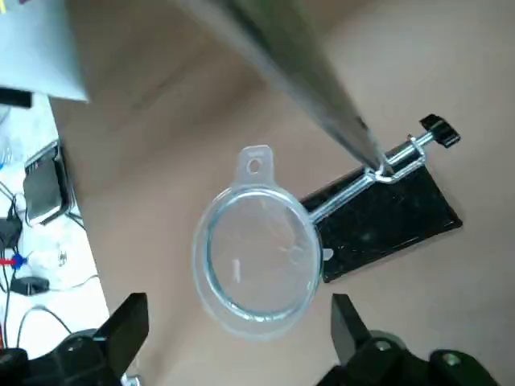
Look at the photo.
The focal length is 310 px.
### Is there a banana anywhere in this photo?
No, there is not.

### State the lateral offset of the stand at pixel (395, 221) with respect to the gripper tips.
right: 19.7 cm

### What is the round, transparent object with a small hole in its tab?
It appears to be a shallow, clear dish or lid with a tab handle.

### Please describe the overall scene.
The photo looks down on a light brown surface, where a metal rod rises from a black rectangular base and a clamp supports a clear round item. Black gripper parts are visible along the bottom edge. On the left, a white area holds cables and several small items.

